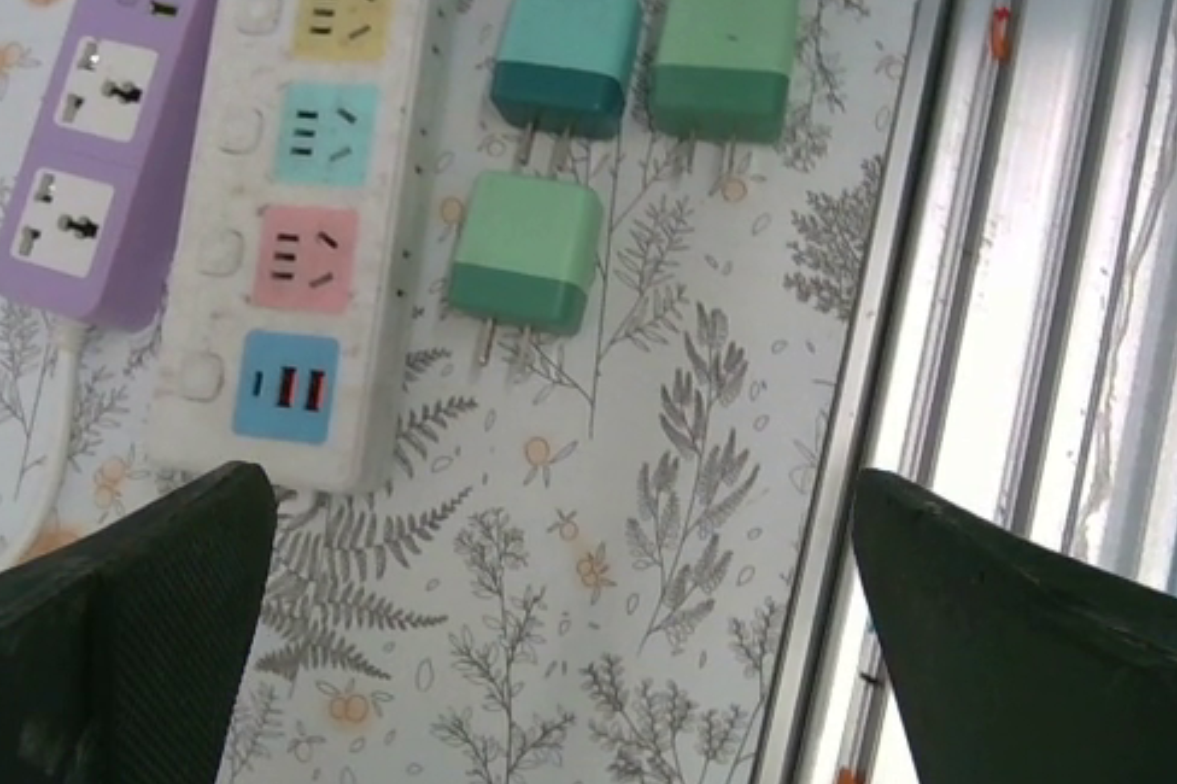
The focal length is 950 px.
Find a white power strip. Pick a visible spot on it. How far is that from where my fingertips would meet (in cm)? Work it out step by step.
Where the fingertips would meet: pixel (558, 485), depth ≈ 14.9 cm
White power strip: pixel (326, 73), depth ≈ 31.2 cm
Ahead = object depth - fingertip depth = 31.2 - 14.9 = 16.3 cm
Right of the fingertips ≈ -7.5 cm
Down from the fingertips ≈ -11.6 cm
Total distance = √(ahead² + right² + down²) = √(16.3² + (-7.5)² + (-11.6)²) = 21.4 cm
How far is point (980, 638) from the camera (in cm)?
10.3
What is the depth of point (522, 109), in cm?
31.0
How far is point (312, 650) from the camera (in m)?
0.323
